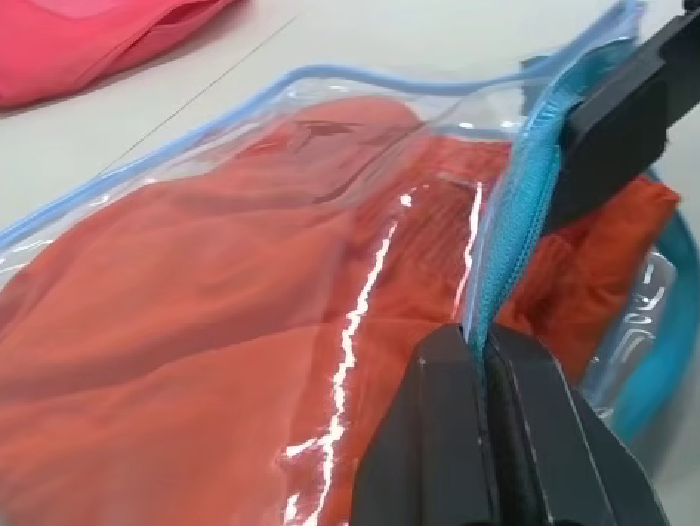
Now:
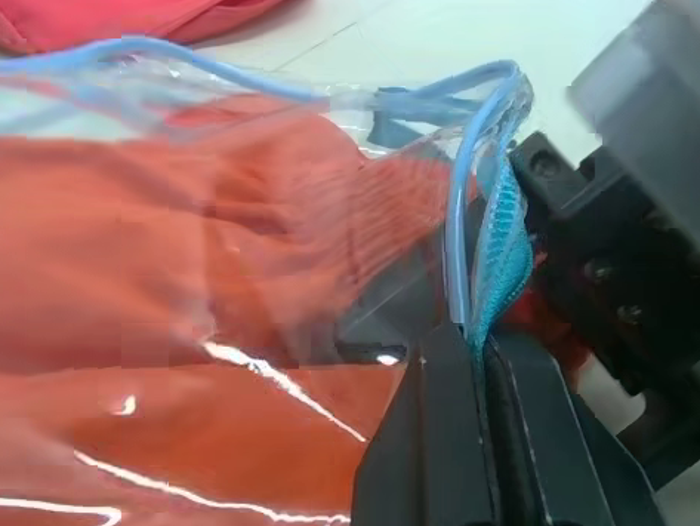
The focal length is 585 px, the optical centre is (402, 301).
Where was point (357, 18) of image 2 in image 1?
[296, 14]
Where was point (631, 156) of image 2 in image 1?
moved
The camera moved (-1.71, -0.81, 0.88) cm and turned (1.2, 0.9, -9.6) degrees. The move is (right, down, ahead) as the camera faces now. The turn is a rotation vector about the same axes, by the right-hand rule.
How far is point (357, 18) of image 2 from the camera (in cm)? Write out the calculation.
Match in image 1: (296, 14)
Lens distortion: small
With the camera's turn undone = (296, 14) rotated by (-1.2, -0.9, 9.6) degrees = (336, 14)
Parallax in x = 336 - 357 = -21 px
Pixels from centre = 336 - 402 = -66 px
Depth = (focal length * move right - pixels from centre * move ahead) / parallax = (585 * (-1.71) - (-66) * 0.88) / (-21) = (-1000.35 - (-58.08)) / (-21) = -942.27 / (-21) = 44.9 cm
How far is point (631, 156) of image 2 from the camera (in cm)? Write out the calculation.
Match in image 1: it moved, so can't triangulate
Estimated depth: about 7.8 cm
